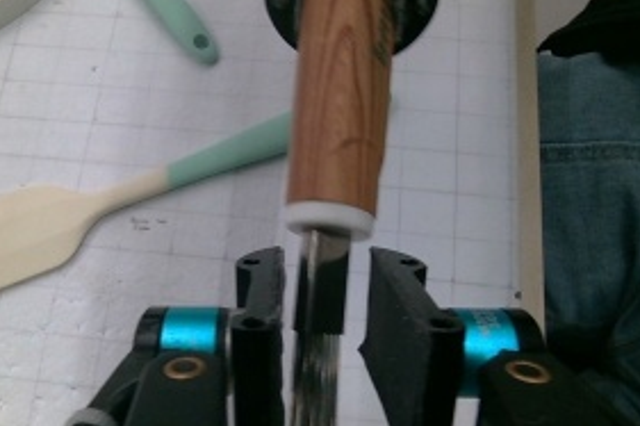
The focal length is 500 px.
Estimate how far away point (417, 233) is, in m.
0.210
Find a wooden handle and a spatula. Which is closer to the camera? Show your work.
Wooden handle: at (347, 30), depth ≈ 10.3 cm
Spatula: at (14, 238), depth ≈ 21.5 cm
Comparison: 10.3 < 21.5
Closer to the camera: wooden handle
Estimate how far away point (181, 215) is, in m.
0.215
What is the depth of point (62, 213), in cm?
21.7
